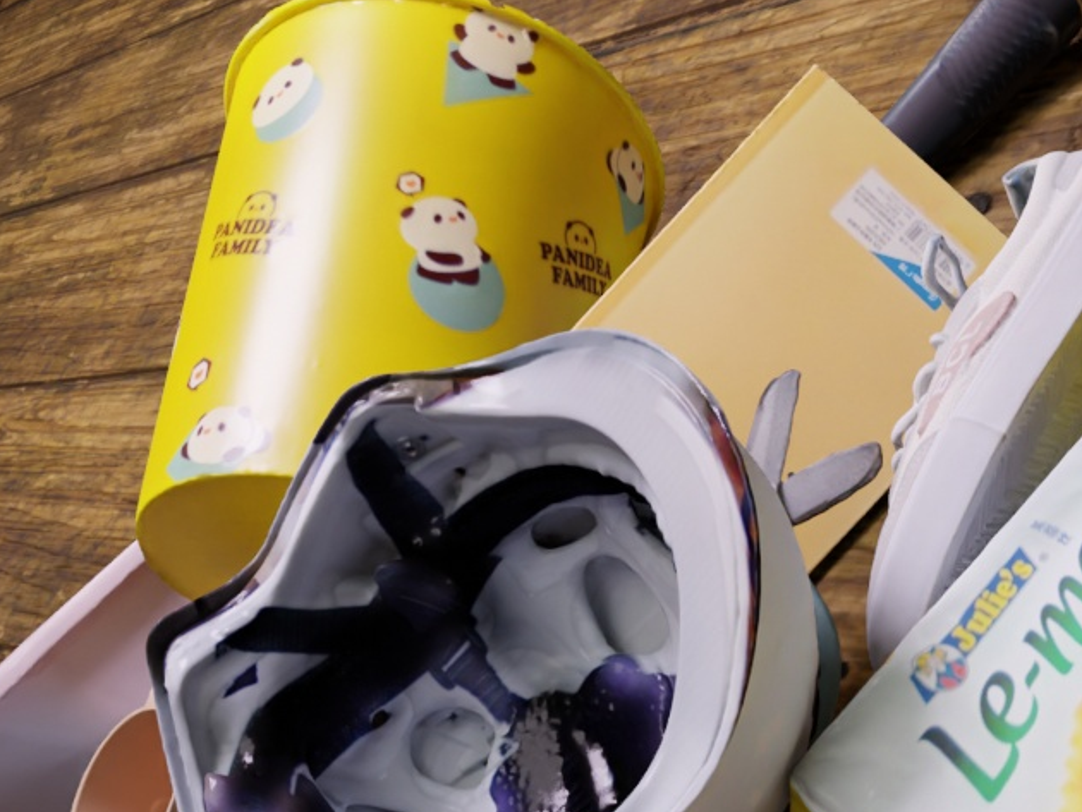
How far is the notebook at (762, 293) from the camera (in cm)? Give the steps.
Edges: (951, 184), (729, 425)
Physical size ≈ 13.7 cm
Size in the image = √((951 - 729)² + (425 - 184)²) = 328 px
Focal length ≈ 1580 px
Depth = focal length · physical size / size in the image = 1580 · 13.7 / 328 = 66.0 cm
